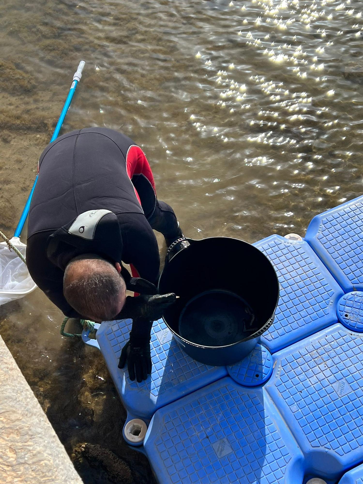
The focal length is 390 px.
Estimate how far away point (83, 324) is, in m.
2.586
